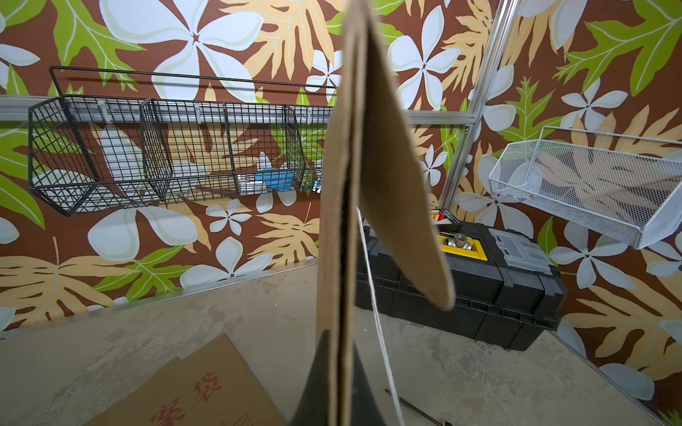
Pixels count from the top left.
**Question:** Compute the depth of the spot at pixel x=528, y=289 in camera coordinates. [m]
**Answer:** 0.440

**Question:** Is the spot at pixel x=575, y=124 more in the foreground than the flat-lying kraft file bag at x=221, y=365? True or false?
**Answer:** false

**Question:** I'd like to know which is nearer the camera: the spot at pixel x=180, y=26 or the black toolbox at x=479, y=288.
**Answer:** spot at pixel x=180, y=26

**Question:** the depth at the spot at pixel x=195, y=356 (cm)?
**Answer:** 44.7

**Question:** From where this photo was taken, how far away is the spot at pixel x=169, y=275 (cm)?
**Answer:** 57.4

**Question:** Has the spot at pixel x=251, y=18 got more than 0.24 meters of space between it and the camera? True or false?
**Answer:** true

